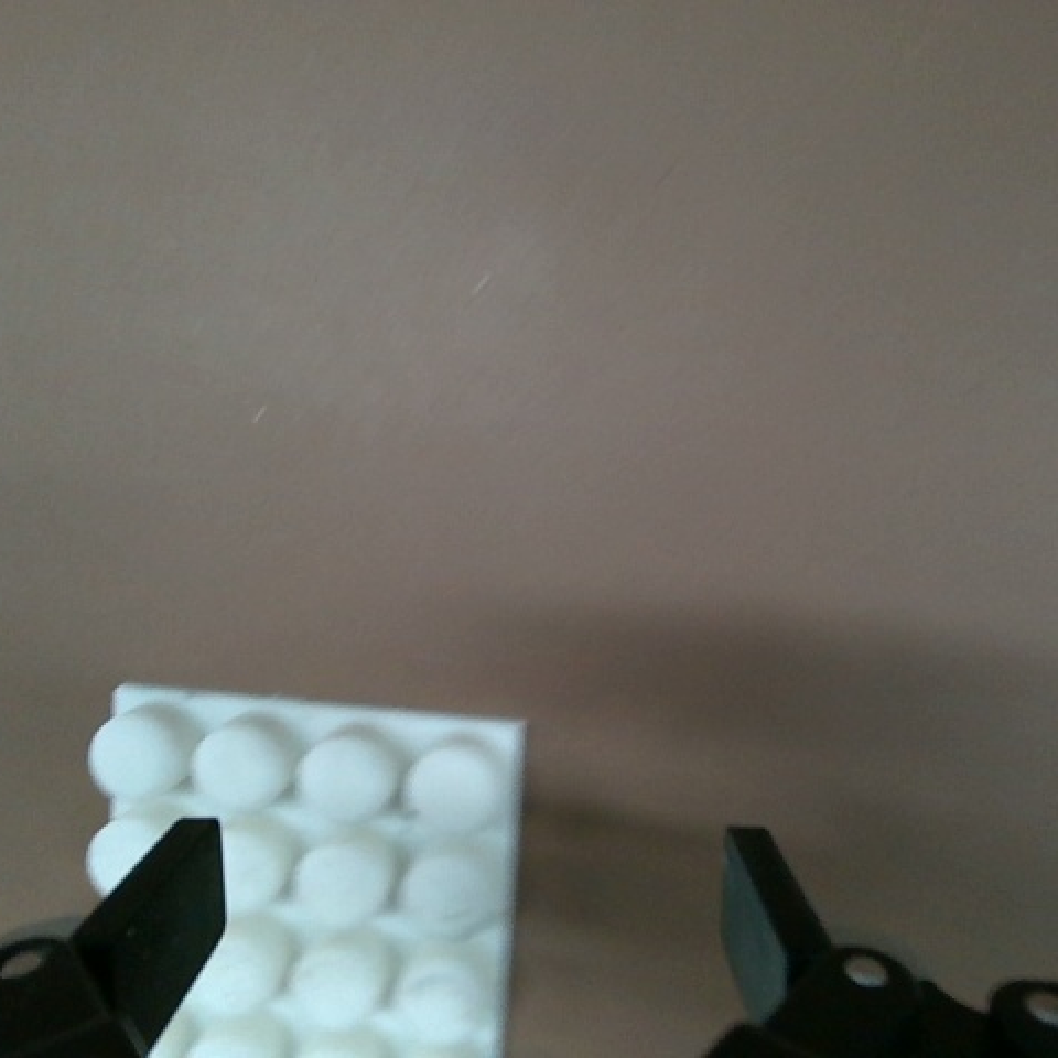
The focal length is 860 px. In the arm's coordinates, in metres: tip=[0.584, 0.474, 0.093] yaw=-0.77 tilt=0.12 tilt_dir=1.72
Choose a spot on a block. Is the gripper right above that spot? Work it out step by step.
Block: at (366, 816)
Where the gripper would land: (529, 715)
Offset right in the image ≈ -0.046 m
Offset up in the image ≈ -0.025 m
Image right, in the arm's axes = (cos(yaw), sin(yaw)) = (cos(-0.77), sin(-0.77)) = (0.718, -0.696)
Image up, in the arm's axes = (-sin(yaw), cos(yaw)) = (0.696, 0.718)
Move = offset right × image right + offset up × image up = -0.046 × (0.718, -0.696) + (-0.025) × (0.696, 0.718) = (-0.050, 0.014) m
New position = tip + move = (0.584, 0.474) + (-0.050, 0.014) = (0.534, 0.488) m
Length of the move = √((-0.050)² + 0.014²) = 0.052 m
Lined up (within 0.02 m)? 0.052 ≥ 0.02, so no
